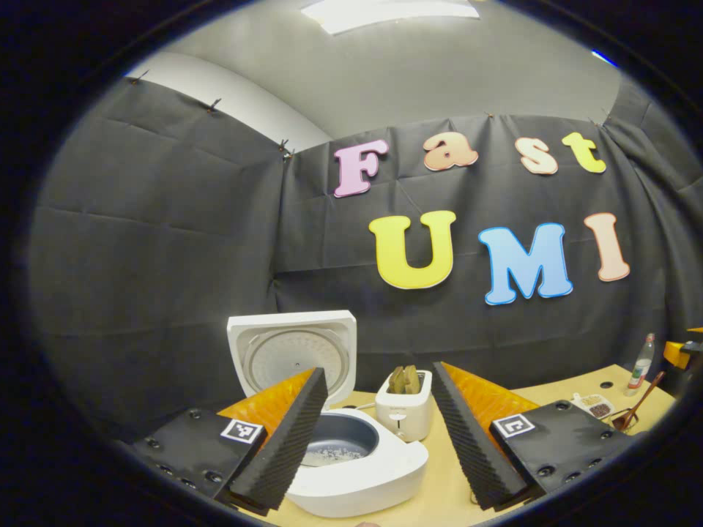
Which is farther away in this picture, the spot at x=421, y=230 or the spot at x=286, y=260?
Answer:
The spot at x=286, y=260
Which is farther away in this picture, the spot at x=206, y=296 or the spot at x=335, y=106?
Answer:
The spot at x=335, y=106
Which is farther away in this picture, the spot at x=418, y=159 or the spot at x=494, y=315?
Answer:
The spot at x=418, y=159
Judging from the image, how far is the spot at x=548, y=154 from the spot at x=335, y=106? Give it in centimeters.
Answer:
258 cm
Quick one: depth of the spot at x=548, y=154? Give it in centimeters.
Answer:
61 cm
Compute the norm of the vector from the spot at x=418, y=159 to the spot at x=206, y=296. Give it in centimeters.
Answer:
111 cm
